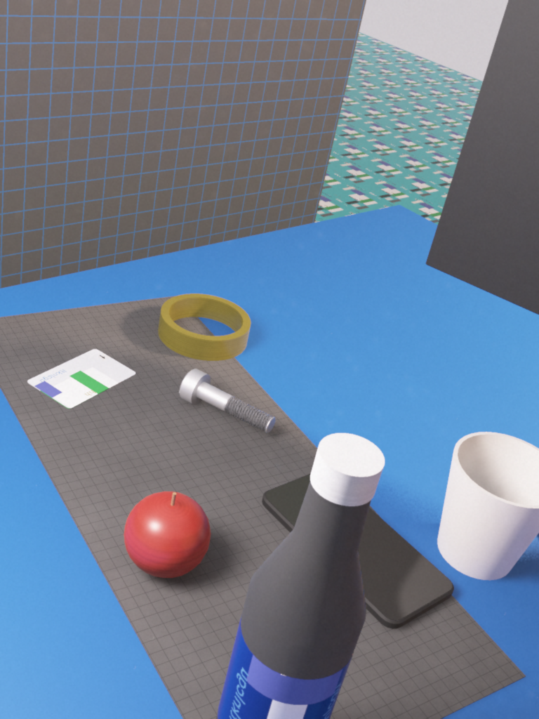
* **camera proximity the card at 81,378 vs the bottle at 307,596:** bottle
* **distance from the cup at 486,519 to the bolt at 222,401 (m):** 0.254
* **the bolt at 222,401 observed depth (m):** 0.767
* **estimated 3D distance, the card at 81,378 to the bottle at 307,596 (m):** 0.440
* **distance camera to the cup at 486,519 (m):** 0.629
* **the surface at 522,3 depth (m):** 0.661
* **the surface at 311,234 range from camera (m):** 1.168
* **the surface at 121,448 distance to camera (m):** 0.718
